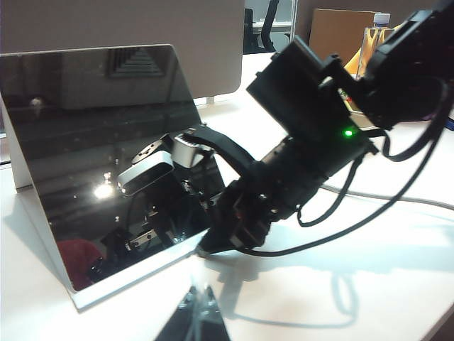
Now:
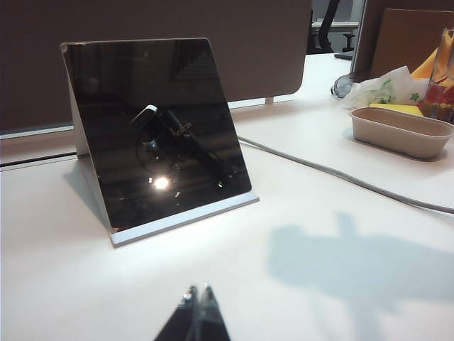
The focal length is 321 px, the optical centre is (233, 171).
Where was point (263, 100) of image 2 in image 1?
[204, 100]
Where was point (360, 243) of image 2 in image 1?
[291, 233]
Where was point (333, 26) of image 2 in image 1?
[274, 26]
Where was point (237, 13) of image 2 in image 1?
[169, 12]
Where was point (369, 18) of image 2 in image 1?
[301, 18]
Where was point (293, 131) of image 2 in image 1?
[232, 129]
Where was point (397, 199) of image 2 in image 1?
[327, 189]
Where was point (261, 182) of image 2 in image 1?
hidden
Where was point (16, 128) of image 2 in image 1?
out of view
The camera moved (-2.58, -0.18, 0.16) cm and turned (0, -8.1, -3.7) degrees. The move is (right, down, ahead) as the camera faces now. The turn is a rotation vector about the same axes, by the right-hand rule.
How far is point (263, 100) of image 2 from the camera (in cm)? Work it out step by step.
Same point in image 1: (204, 100)
Lens distortion: small
Without the rotation = (204, 100) rotated by (0, 8.1, 3.7) degrees = (254, 100)
Disparity in x = 254 - 263 = -9 px, too small to triangulate
Depth ≈ 87.4 cm
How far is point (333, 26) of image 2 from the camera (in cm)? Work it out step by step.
Same point in image 1: (274, 26)
Lens distortion: small
Without the rotation = (274, 26) rotated by (0, 8.1, 3.7) degrees = (331, 26)
Disparity in x = 331 - 333 = -2 px, too small to triangulate
Depth ≈ 335.9 cm
